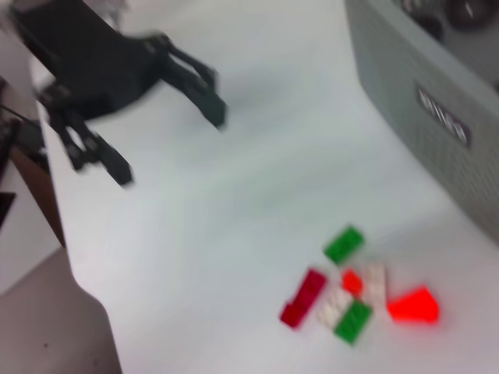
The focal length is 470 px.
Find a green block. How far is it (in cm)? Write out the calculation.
Position in the image: (348, 327)
Edge pixels: (342, 338), (364, 304)
Span in the image = √((364 − 342)² + (338 − 304)²) = 40 px
Physical span ≈ 2.9 cm
Depth = focal length × physical span ÷ span in the image = 470 × 2.9 ÷ 40 = 34.1 cm
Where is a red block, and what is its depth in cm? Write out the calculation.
Position in the image: (418, 307)
Edge pixels: (395, 320), (434, 301)
Span in the image = √((434 − 395)² + (320 − 301)²) = 43 px
Physical span ≈ 3.2 cm
Depth = focal length × physical span ÷ span in the image = 470 × 3.2 ÷ 43 = 35.0 cm
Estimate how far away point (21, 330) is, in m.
0.789
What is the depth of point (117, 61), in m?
0.292
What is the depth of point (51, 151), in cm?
54.9
